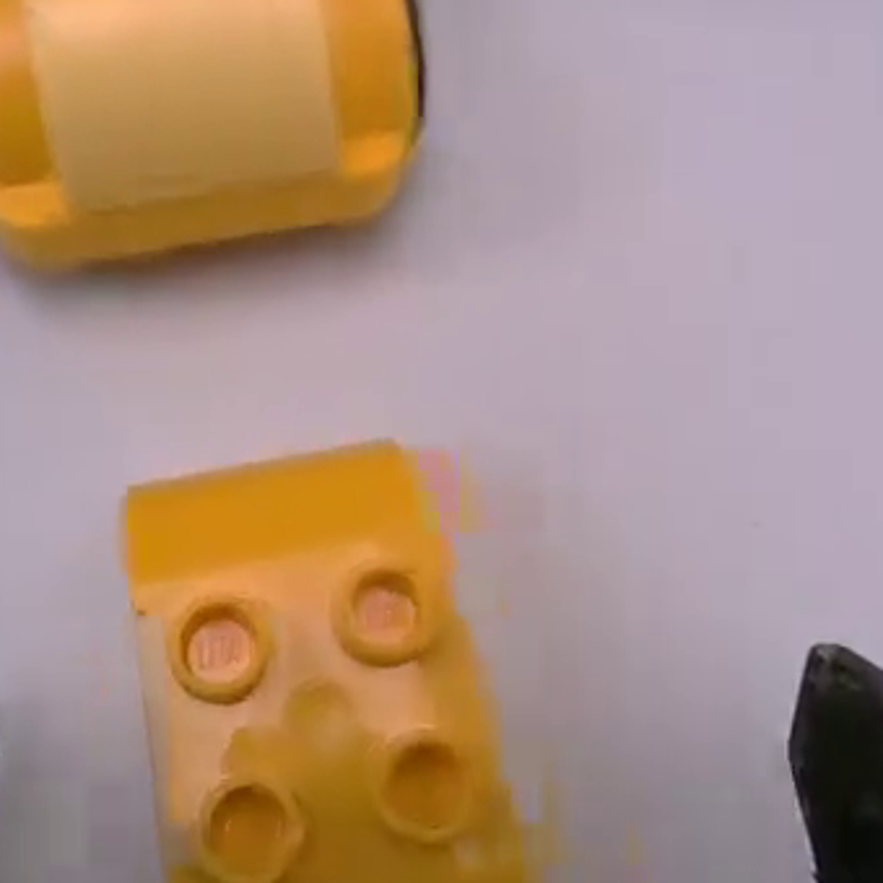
Query: Sideways adjustment for the yellow block at 333,798, in meters?
Result: left 0.005
